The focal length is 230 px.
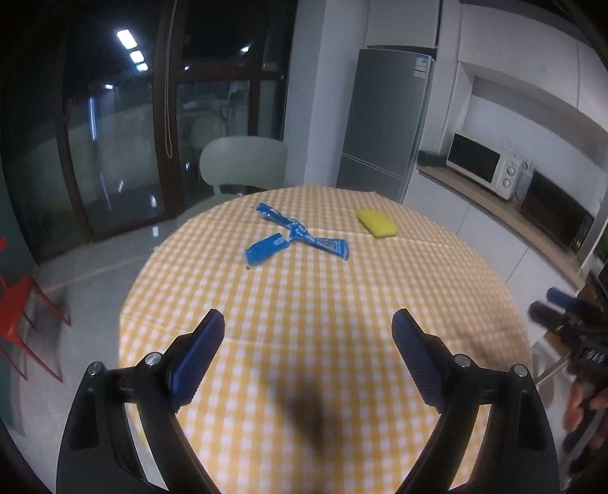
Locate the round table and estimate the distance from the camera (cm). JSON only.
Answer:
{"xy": [342, 304], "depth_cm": 32.6}

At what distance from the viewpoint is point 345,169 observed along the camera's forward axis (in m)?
1.414

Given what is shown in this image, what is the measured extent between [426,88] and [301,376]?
4.134 ft

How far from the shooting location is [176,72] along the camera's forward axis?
39.85 inches

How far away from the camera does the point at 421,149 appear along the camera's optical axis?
42.19 inches

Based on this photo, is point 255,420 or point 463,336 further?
point 463,336

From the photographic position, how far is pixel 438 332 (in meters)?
0.293

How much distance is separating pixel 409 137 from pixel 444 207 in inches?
16.04

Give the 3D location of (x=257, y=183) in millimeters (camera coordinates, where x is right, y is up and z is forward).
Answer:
(-250, 332, 1123)

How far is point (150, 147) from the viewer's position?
1.273m

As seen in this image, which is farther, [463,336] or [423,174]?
[423,174]

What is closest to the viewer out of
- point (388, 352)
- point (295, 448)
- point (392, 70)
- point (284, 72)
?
point (295, 448)

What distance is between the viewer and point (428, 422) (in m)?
0.186

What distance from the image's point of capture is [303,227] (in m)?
0.437

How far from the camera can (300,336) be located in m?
0.278

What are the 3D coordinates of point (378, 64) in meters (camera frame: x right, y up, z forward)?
(0.391, 1.019, 0.940)

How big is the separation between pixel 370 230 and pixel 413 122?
0.870m

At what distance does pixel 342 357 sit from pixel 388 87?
128.5cm
